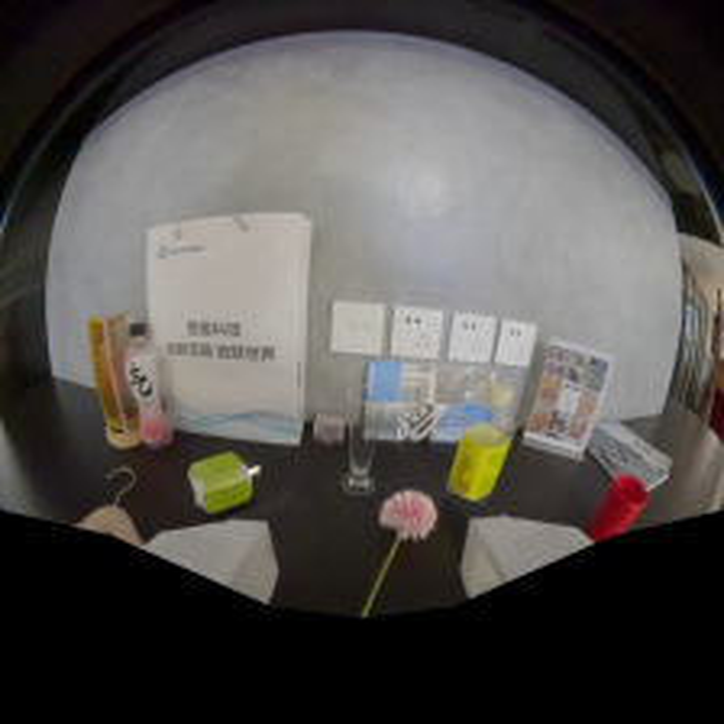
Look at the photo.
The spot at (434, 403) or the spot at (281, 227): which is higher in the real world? It's the spot at (281, 227).
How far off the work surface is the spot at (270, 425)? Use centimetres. It's 3.4 cm up.
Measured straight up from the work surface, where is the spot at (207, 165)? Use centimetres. It's 49.3 cm up.
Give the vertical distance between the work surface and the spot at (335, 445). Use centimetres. Its height is 0.0 cm.
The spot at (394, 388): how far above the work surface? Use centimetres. It's 8.7 cm up.
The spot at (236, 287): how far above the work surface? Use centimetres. It's 25.3 cm up.
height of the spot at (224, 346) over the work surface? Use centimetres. Its height is 16.6 cm.
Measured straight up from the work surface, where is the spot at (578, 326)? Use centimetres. It's 24.1 cm up.
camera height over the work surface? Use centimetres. It's 27.5 cm up.
